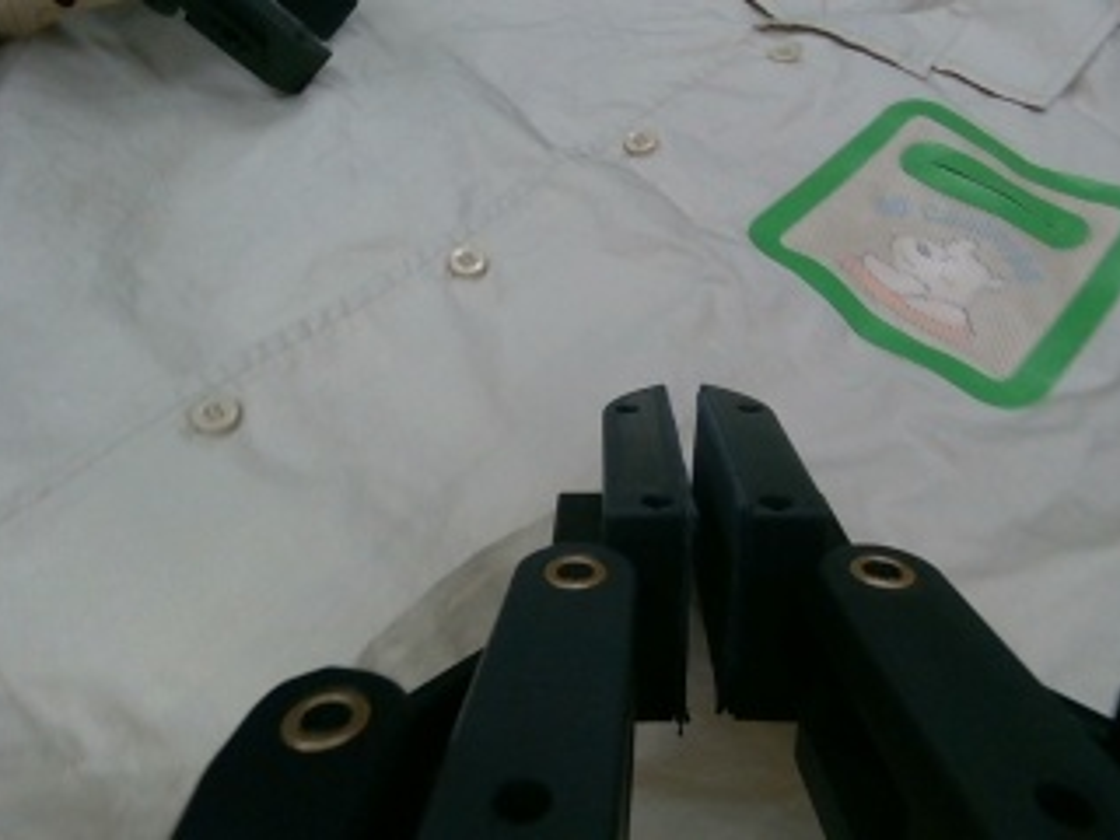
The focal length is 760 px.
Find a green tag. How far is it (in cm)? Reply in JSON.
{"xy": [974, 253], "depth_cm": 22.3}
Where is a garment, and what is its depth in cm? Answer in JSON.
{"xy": [159, 236], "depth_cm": 21.9}
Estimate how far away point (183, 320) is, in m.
0.202
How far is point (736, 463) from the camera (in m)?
0.088
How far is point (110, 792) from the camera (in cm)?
13.6
